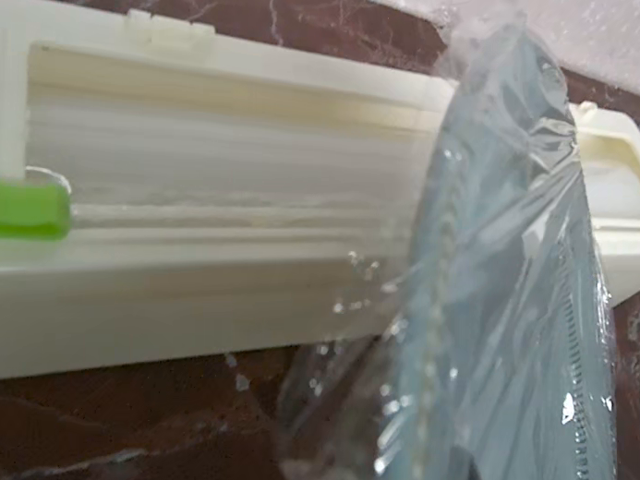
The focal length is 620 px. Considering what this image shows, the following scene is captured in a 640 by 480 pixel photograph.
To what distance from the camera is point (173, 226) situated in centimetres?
18.7

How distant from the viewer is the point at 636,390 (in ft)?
1.167

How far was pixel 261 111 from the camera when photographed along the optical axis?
0.241 metres

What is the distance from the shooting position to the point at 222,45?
0.757 feet

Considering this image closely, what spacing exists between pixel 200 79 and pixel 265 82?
2.5 cm

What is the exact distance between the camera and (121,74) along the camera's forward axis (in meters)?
0.212

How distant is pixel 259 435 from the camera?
253 mm

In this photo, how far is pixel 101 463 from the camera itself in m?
0.228

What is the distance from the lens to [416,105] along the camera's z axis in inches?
10.73

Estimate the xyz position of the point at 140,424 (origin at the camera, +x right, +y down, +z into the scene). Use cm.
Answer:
(-5.9, 5.7, 23.8)

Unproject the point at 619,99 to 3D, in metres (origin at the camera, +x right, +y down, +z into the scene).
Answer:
(0.280, -0.122, 0.537)

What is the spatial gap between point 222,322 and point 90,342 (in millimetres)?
41

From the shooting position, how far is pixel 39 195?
0.541ft

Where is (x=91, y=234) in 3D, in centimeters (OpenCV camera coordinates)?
(-5.8, -0.3, 17.5)
